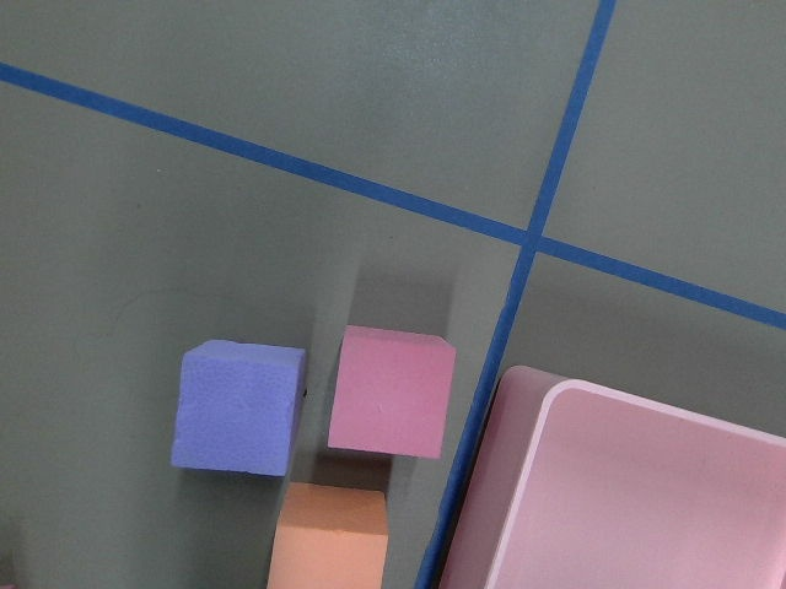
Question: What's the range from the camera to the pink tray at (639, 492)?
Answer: 36.4 cm

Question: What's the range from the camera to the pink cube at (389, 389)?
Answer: 29.6 cm

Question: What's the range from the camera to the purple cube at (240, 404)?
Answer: 29.1 cm

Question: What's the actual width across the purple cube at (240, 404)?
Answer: 5.8 cm

